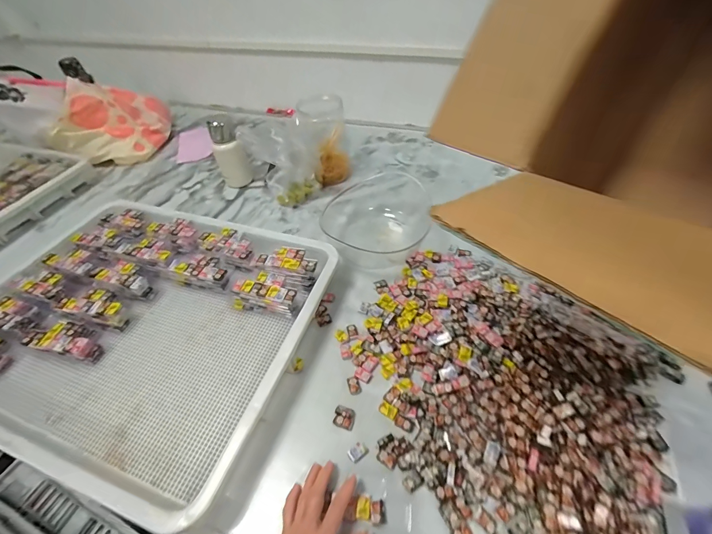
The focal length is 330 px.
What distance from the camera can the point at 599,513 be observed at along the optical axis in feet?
1.301

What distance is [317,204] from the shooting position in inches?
34.37

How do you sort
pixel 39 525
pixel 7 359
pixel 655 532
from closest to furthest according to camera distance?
1. pixel 655 532
2. pixel 7 359
3. pixel 39 525

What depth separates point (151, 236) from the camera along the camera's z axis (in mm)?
718

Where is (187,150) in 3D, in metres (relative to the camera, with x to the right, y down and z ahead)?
(-0.550, -0.379, 1.080)

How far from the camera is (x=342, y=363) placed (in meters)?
0.557

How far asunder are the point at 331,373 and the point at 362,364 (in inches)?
2.11

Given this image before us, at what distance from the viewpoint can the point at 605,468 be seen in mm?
417

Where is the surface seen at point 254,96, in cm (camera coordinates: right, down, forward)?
(-51.5, -86.5, 168.3)

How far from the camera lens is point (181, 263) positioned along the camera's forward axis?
0.644 meters

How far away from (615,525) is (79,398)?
759 mm

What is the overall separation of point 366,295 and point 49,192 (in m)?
0.919

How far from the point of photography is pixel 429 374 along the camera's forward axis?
1.744 feet

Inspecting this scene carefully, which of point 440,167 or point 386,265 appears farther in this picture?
point 440,167

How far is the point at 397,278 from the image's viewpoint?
67.2 centimetres

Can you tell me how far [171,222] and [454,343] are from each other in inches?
25.37

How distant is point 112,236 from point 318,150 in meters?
0.507

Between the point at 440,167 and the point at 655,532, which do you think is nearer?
the point at 655,532

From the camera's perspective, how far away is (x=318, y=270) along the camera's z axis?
62.3cm

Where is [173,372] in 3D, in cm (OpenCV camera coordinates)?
(-30.5, 17.7, 55.3)

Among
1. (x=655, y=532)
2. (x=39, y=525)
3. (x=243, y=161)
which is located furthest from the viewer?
(x=243, y=161)

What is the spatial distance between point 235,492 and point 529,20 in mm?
704

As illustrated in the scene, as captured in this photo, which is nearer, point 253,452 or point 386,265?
point 253,452
